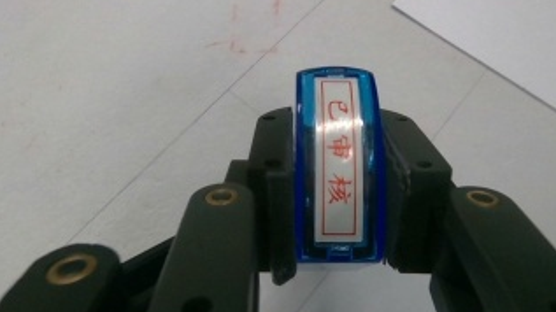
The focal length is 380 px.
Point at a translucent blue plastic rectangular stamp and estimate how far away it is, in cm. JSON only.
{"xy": [339, 155], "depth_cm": 9.9}
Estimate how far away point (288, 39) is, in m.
0.196
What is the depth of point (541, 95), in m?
0.187
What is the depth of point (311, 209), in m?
0.099
